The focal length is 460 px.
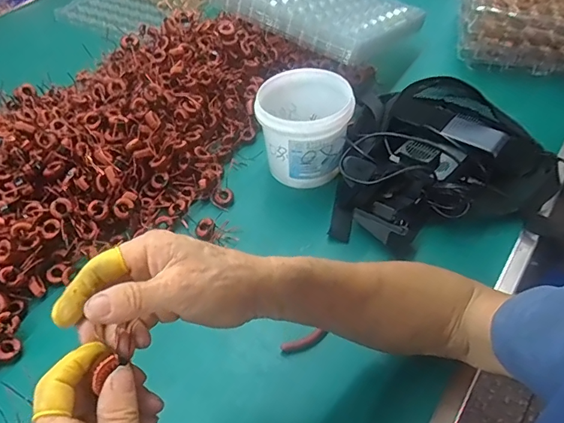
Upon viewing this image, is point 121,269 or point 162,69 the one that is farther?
point 162,69

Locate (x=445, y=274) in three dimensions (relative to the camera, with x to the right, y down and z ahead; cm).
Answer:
(14.9, 5.7, 42.6)

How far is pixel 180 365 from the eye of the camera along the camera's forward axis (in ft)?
1.500

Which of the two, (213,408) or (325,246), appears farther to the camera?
(325,246)

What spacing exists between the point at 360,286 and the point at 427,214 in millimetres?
226

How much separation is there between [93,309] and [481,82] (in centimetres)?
78.0

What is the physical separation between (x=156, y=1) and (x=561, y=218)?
1.327m

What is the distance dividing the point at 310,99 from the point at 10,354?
49.1 centimetres

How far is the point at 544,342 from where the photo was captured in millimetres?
315

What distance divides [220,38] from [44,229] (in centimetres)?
39.8

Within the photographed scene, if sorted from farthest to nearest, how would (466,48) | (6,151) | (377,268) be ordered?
(466,48) → (6,151) → (377,268)

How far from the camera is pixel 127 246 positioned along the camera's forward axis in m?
0.307

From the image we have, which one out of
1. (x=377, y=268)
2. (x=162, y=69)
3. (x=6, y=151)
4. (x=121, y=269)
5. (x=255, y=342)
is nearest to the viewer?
(x=121, y=269)

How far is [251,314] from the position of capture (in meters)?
0.337

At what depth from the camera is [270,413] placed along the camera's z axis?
1.489ft

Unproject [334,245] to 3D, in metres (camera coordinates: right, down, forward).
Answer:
(0.066, 0.043, 0.578)

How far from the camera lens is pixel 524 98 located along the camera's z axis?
83.4cm

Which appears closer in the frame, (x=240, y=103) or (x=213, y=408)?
(x=213, y=408)

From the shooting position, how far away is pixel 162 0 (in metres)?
1.036

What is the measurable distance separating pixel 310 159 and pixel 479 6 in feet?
1.417

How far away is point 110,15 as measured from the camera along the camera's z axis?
1.010 meters

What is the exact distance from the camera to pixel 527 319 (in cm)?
33.8

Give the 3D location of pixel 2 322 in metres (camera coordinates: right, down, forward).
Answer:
(-0.298, 0.119, 0.468)
